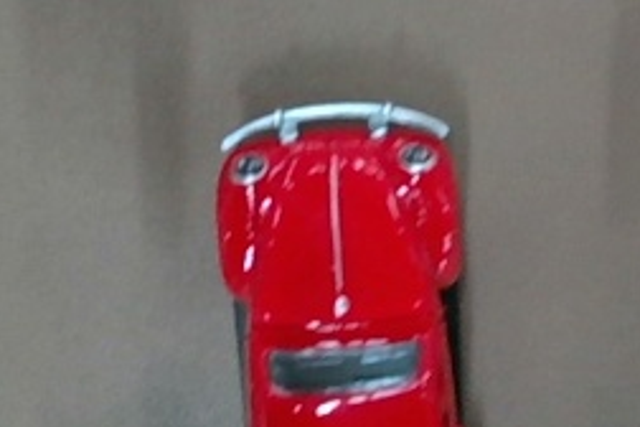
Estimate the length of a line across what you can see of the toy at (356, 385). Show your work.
Real size ~ 3.9 cm
Edge pixels: (241, 394), (454, 378)
Apparent size = sqrt((454 - 241)**2 + (394 - 378)**2) = 214 px
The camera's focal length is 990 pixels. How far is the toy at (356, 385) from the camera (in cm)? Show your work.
Distance from the camera = focal length * real size / apparent size = 990 * 3.9 / 214 = 18.0 cm
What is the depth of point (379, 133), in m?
0.187
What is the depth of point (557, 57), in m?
0.196
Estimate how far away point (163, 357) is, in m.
0.200
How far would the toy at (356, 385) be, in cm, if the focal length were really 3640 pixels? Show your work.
Distance from the camera = focal length * real size / apparent size = 3640 * 3.9 / 214 = 66.3 cm
